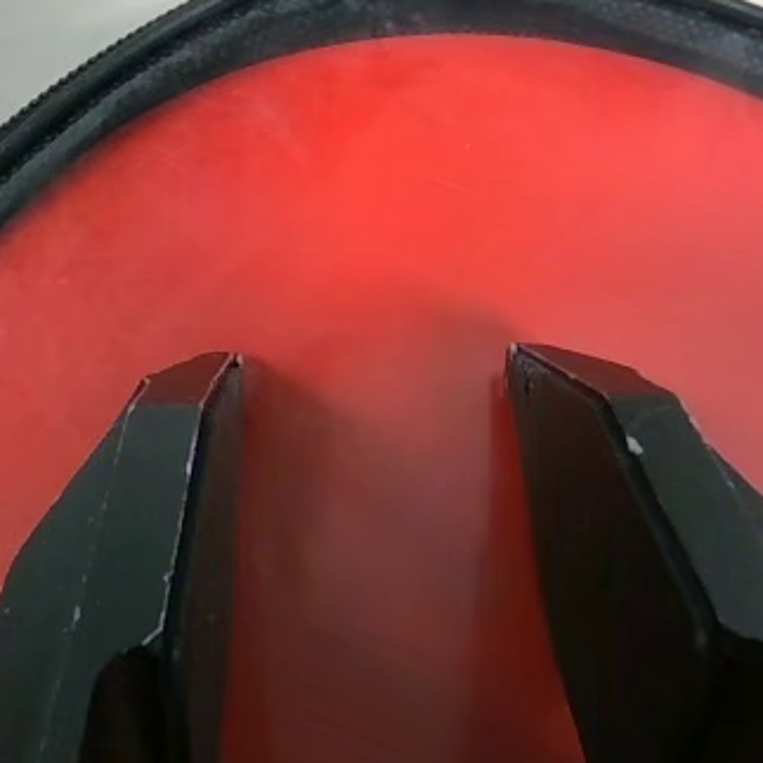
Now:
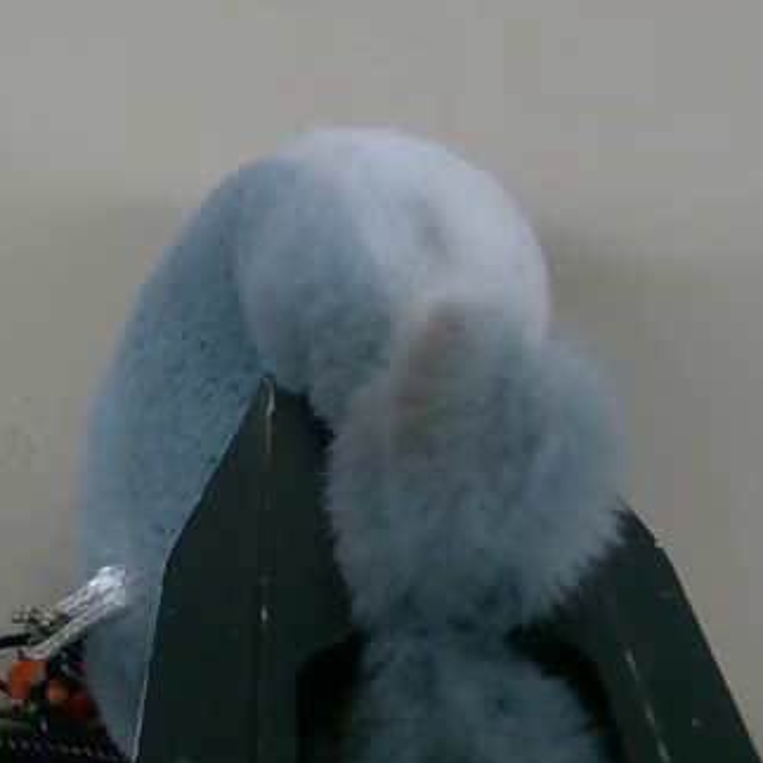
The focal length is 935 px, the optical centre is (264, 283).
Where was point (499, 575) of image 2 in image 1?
out of view
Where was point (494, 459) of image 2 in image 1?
out of view
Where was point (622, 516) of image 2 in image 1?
on the gripper
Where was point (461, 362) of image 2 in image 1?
out of view
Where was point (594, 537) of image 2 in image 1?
moved
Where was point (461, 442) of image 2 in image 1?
out of view
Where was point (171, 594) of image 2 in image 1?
on the gripper
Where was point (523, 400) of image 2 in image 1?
out of view
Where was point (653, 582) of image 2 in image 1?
on the gripper
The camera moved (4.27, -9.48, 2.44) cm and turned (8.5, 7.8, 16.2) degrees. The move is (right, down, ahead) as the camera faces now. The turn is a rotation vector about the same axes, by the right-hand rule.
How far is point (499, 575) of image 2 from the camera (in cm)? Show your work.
In image 1: out of view, so can't triangulate
Depth by eye ≈ 6.1 cm
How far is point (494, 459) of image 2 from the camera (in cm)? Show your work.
In image 1: out of view, so can't triangulate
Depth by eye ≈ 6.3 cm
